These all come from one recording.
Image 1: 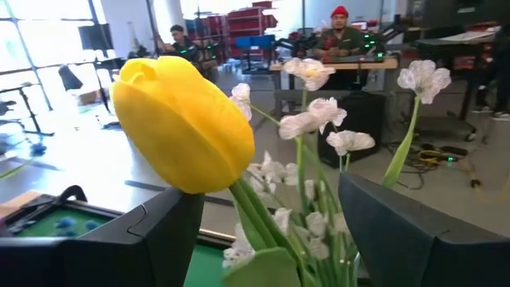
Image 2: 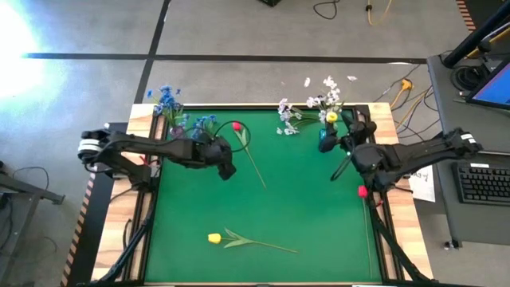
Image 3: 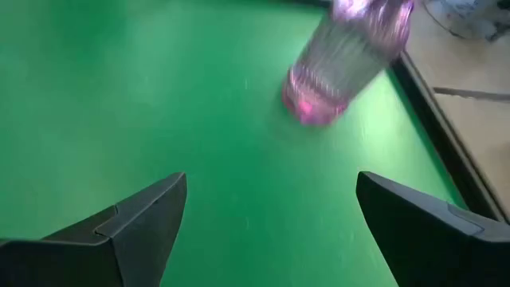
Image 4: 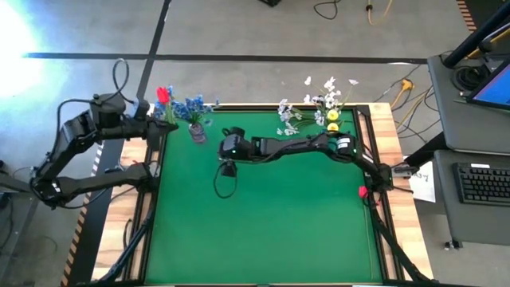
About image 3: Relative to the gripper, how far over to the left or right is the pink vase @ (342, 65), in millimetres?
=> 57 mm to the right
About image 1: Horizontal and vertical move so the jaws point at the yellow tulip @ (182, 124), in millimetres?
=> 31 mm to the left, 34 mm up
